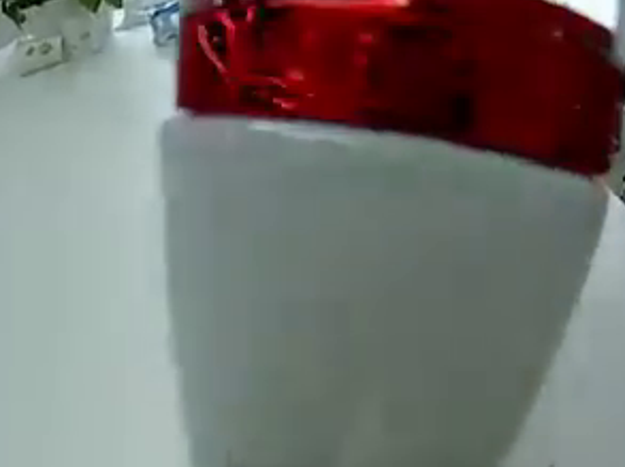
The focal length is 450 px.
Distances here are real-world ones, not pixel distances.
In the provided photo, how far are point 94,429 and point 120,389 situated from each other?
0.062ft

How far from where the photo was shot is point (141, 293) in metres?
0.192

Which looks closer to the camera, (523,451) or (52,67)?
(523,451)

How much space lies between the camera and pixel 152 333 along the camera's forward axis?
172 mm

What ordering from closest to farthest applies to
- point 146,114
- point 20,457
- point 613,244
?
point 20,457 < point 613,244 < point 146,114

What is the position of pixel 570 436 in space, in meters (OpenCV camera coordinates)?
(0.099, 0.069, 0.137)

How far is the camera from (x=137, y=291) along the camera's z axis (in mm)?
193

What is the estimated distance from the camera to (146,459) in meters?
0.127

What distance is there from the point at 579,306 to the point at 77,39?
798 millimetres

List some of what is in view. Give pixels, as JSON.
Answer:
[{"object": "tall white bottle", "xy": [357, 355]}]

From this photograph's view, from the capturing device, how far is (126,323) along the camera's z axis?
6.99 inches

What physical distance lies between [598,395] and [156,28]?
73.5cm

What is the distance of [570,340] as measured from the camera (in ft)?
0.578

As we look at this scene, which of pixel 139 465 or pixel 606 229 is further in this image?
pixel 606 229

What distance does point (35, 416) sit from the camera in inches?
5.41

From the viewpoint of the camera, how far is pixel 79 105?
0.434 meters

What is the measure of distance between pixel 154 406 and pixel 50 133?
0.342m

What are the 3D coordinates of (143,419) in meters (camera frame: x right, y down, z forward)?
(-0.060, 0.062, 0.140)
